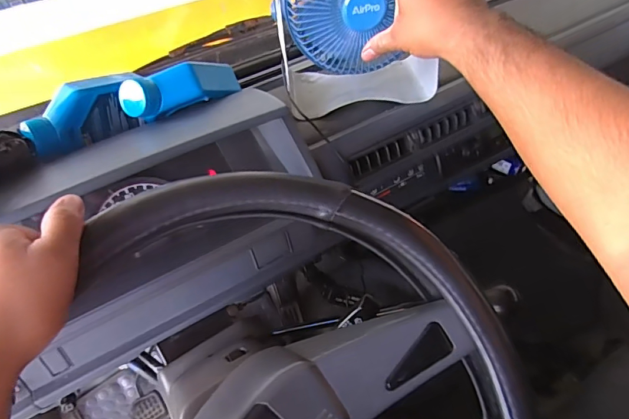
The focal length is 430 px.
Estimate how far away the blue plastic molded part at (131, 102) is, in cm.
49.7
